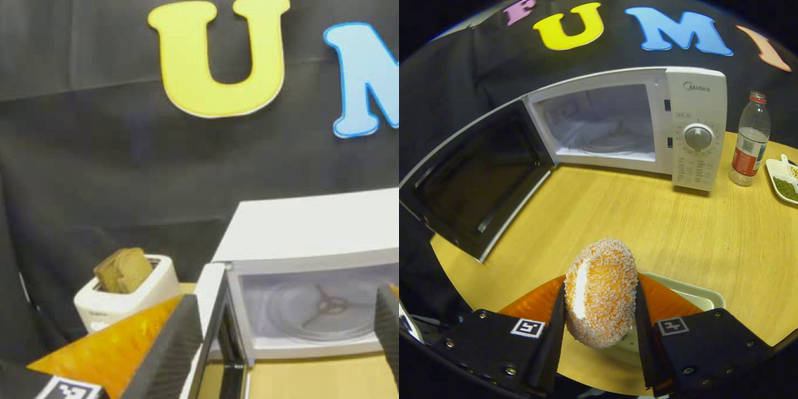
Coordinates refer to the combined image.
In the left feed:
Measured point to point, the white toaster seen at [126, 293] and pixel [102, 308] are 7.1 centimetres apart.
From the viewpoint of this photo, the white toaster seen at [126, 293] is 68.3 centimetres away.
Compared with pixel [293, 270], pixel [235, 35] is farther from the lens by 33.4 centimetres.
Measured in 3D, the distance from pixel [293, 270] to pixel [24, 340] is 88.0 centimetres.
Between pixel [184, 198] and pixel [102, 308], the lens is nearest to pixel [102, 308].
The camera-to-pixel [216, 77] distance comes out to 87.9 centimetres.
